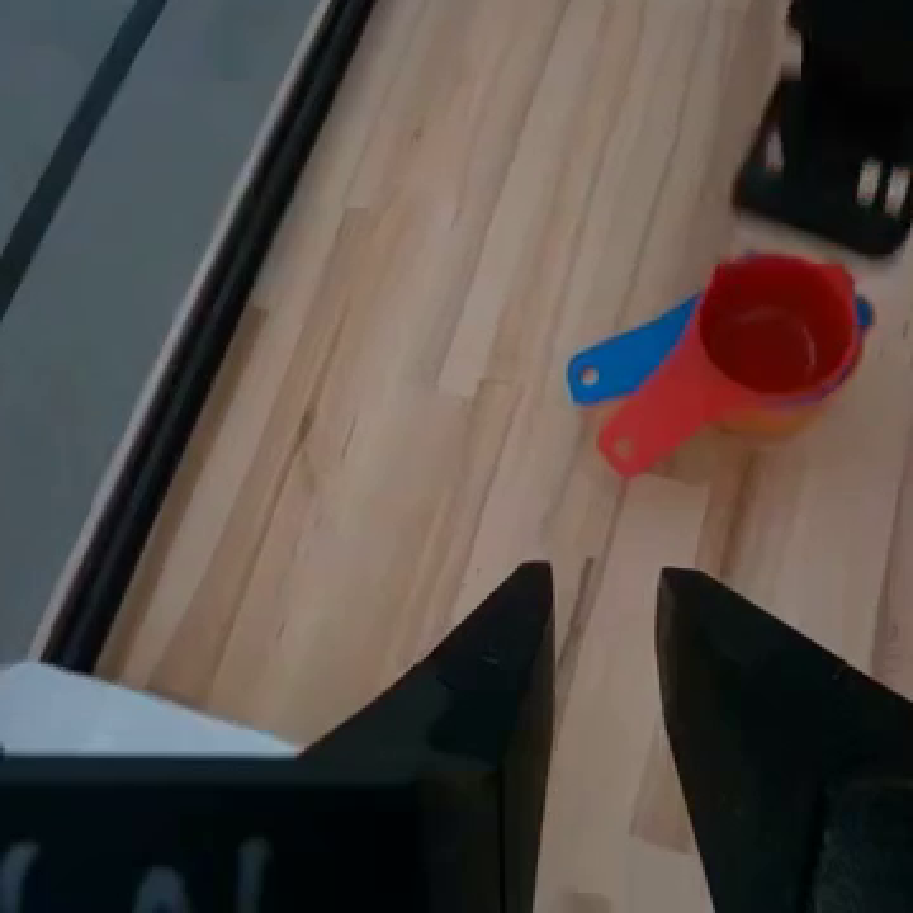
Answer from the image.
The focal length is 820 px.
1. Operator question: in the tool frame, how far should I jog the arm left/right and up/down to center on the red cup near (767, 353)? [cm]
Right 10.6 centimeters; down 3.7 centimeters.
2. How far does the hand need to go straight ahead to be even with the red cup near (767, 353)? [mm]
328 millimeters.
